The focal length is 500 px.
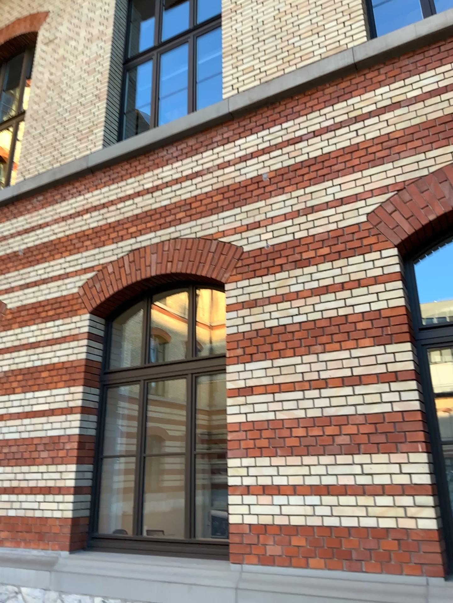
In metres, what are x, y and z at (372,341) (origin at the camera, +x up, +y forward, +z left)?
(-0.36, 3.86, -1.13)

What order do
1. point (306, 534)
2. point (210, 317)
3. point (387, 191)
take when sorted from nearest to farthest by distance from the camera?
point (306, 534) < point (387, 191) < point (210, 317)

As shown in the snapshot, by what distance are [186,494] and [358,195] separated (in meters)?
3.08

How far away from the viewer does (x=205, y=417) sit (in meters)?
4.72

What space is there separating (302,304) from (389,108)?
1893mm

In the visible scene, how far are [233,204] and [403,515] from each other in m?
3.05

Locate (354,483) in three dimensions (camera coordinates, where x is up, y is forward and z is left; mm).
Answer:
(-1357, 3619, -926)

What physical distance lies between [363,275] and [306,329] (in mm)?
637

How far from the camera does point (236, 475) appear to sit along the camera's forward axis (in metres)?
4.05

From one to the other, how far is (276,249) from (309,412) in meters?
1.47

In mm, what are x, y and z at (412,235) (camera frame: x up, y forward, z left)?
(477, 4012, -1498)

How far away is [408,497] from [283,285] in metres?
1.91

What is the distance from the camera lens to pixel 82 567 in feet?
14.3

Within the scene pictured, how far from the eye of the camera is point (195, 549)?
4332 mm

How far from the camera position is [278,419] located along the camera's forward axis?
4039mm

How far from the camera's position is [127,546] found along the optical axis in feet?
15.9

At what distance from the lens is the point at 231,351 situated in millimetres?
4441

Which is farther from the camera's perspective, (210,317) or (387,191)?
(210,317)

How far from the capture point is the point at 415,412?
3.55m

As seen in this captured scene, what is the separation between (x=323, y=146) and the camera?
465cm

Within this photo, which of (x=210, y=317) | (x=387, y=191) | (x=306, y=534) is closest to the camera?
(x=306, y=534)

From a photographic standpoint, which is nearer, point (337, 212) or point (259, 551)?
point (259, 551)
